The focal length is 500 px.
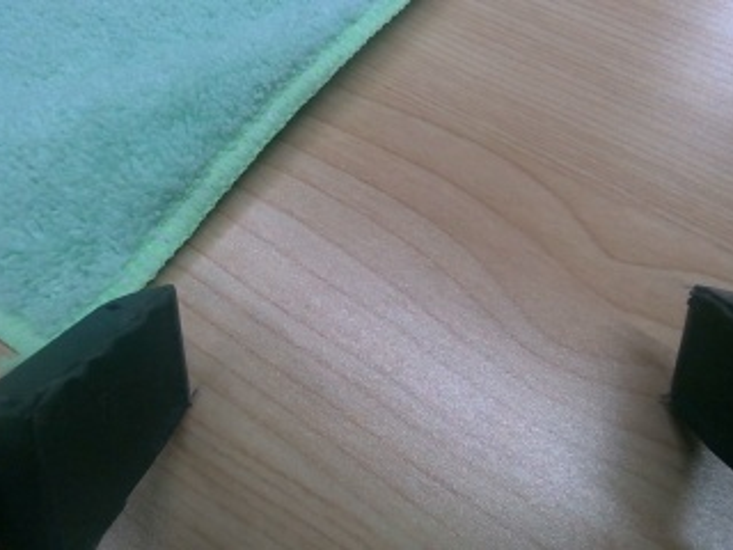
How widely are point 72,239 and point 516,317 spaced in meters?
0.10

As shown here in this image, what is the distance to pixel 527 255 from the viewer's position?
0.359 feet

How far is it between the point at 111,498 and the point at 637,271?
10.6 cm

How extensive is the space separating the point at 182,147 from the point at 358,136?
0.04 metres

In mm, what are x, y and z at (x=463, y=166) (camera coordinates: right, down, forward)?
(24, -27, 121)

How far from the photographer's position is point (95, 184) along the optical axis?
0.12 metres

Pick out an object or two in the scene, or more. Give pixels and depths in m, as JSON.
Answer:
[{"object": "cloth", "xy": [72, 127], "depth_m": 0.125}]

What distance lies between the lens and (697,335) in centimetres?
7.6

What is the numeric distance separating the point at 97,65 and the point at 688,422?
16.5 cm

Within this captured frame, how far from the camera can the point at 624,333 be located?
0.332 ft

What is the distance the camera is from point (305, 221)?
115mm

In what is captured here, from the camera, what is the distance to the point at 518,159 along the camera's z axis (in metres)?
0.12

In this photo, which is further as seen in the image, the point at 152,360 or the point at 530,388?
the point at 530,388

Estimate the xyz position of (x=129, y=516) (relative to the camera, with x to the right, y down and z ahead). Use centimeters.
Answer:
(-4.2, 4.3, 9.0)

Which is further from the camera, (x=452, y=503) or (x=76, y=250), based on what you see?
(x=76, y=250)

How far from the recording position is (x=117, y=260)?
0.361ft

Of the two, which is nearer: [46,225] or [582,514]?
[582,514]

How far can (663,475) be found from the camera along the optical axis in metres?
0.09
